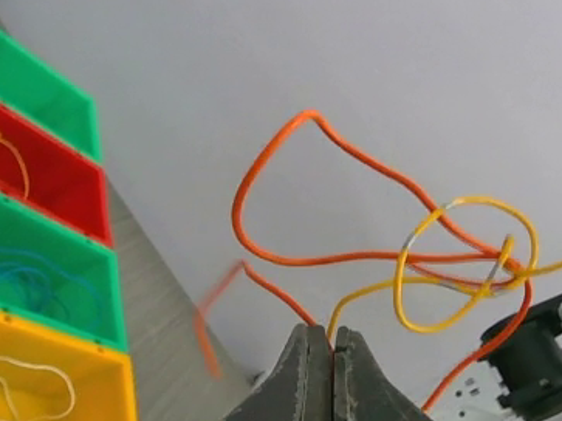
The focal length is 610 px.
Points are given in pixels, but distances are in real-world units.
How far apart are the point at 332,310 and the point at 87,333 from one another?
0.425 m

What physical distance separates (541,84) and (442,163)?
158 mm

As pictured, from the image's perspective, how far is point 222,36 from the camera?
33.50 inches

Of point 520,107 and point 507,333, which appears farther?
point 520,107

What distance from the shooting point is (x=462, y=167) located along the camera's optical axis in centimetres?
79.7

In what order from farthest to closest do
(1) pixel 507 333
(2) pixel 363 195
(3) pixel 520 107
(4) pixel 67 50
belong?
(4) pixel 67 50
(2) pixel 363 195
(3) pixel 520 107
(1) pixel 507 333

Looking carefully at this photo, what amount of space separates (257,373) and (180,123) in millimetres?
385

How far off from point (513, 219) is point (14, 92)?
631mm

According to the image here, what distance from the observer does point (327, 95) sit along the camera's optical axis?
0.828 meters

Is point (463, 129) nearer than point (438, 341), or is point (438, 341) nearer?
point (463, 129)

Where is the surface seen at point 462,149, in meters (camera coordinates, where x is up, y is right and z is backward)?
(0.081, 0.240, -0.794)

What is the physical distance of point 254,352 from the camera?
919mm

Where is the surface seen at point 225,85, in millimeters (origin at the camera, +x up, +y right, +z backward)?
(169, -74, -860)

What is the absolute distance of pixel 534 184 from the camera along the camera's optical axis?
0.777 metres

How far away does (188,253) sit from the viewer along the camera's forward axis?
906mm

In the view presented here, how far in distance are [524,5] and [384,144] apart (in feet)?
0.799

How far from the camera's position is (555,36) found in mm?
746

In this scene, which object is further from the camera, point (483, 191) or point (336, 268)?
point (336, 268)

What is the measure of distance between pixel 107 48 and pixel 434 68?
1.483 feet

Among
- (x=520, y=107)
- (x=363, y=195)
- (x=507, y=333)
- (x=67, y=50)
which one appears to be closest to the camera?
(x=507, y=333)

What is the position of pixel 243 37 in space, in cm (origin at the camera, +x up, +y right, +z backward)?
(23.0, -4.8, -84.4)

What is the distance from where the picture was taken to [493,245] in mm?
800

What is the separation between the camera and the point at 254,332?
2.998 feet
